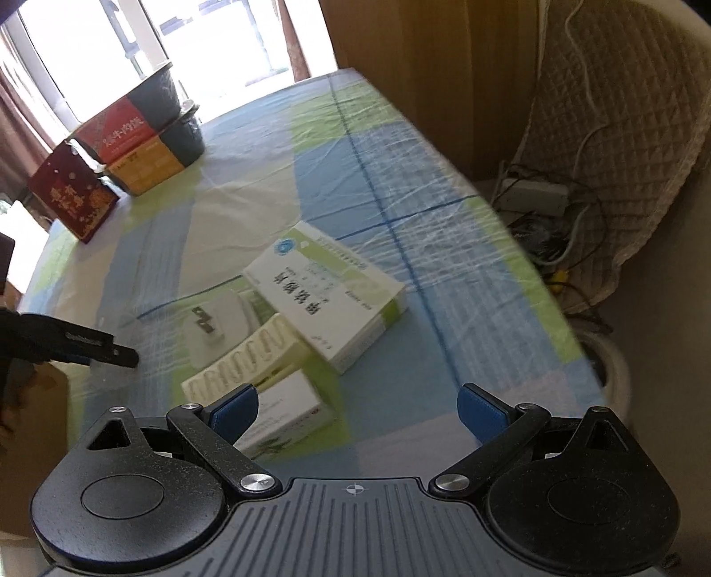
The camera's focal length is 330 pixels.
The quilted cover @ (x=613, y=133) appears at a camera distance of 39 centimetres.
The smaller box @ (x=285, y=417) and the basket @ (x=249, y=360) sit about 4 centimetres from each other.
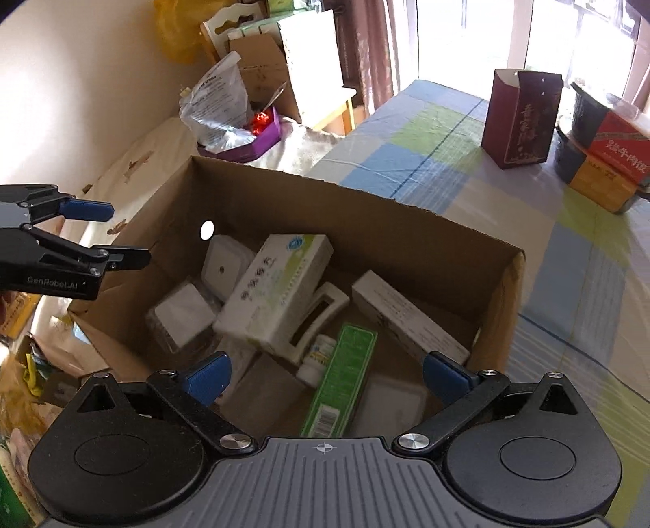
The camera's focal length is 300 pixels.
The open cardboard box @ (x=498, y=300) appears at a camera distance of 20 centimetres.
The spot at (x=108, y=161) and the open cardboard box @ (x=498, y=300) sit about 160 centimetres from each other.
